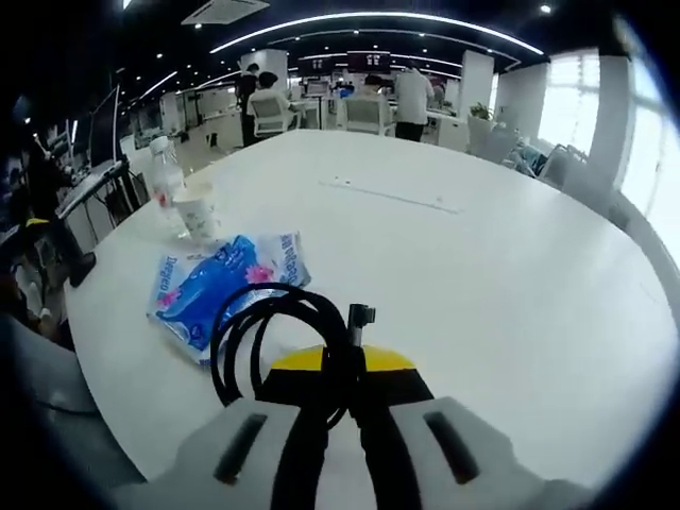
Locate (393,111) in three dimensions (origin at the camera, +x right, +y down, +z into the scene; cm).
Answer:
(58.4, -165.9, 223.9)

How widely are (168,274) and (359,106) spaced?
96.73 inches

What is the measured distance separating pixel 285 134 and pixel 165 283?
90.5 centimetres

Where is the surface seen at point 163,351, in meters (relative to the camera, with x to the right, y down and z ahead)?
(-0.201, 0.111, 0.170)

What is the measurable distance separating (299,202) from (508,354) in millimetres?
406

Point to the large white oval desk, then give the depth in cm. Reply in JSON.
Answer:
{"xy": [500, 276], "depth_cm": 26.8}

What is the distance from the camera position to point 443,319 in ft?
0.726

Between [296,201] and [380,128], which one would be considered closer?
[296,201]

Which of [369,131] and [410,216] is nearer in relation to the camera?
[410,216]

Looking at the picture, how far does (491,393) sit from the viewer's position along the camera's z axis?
0.149 meters

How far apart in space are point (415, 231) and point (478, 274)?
0.400 feet

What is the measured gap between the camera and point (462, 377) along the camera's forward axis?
0.168 metres

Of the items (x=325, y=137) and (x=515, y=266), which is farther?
(x=325, y=137)

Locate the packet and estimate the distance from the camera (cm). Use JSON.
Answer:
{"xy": [220, 285], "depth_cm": 19.6}

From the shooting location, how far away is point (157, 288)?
21.8cm

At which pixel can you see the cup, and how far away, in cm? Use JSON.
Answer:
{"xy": [198, 216], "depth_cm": 27.2}

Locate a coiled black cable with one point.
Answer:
(278, 338)

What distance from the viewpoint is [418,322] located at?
0.721 ft

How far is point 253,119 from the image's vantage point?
2.943 meters

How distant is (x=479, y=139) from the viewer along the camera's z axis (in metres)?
1.819

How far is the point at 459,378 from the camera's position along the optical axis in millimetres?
168
